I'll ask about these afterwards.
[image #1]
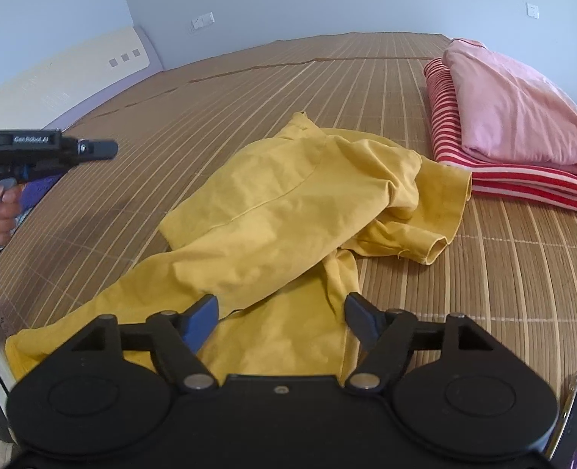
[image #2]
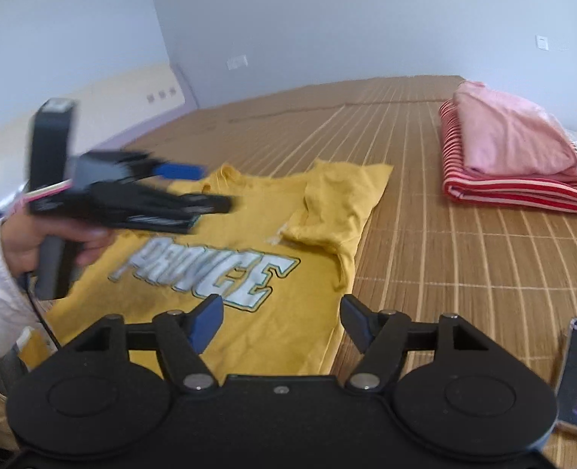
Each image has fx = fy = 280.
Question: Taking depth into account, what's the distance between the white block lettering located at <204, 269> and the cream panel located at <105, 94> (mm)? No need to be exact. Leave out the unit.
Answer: 1838

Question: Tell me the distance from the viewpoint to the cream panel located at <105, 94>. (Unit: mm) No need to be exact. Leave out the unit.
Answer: 1385

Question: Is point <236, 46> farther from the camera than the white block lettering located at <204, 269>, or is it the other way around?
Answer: point <236, 46>

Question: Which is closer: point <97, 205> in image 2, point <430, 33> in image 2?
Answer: point <97, 205> in image 2

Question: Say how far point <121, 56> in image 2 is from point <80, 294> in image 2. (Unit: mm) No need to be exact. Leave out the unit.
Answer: 2010

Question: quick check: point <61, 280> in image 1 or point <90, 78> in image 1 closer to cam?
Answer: point <61, 280> in image 1

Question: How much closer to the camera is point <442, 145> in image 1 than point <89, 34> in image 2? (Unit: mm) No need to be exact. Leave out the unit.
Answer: 973

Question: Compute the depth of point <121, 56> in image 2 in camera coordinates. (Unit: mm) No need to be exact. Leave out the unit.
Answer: 1446

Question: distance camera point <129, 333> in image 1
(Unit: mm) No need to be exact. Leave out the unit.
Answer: 77

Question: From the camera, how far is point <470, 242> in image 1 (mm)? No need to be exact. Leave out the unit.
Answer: 168

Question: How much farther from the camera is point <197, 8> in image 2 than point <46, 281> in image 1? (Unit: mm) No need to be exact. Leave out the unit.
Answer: 1252

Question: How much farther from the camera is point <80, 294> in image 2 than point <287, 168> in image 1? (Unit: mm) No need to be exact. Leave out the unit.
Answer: 74

